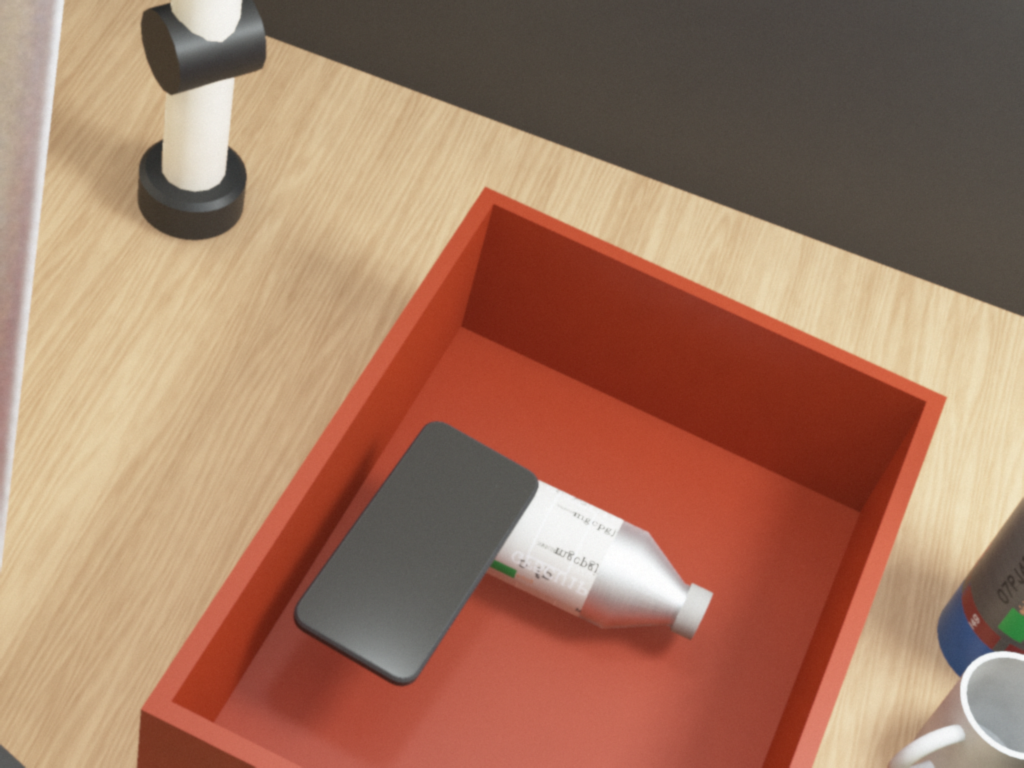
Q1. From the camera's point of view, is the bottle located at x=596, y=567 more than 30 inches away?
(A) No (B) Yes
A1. B

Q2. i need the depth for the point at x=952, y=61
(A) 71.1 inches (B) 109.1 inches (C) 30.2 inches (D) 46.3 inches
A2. D

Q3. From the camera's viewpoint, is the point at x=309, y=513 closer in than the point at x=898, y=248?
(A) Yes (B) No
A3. A

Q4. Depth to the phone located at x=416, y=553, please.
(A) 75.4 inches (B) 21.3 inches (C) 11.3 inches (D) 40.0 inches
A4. D

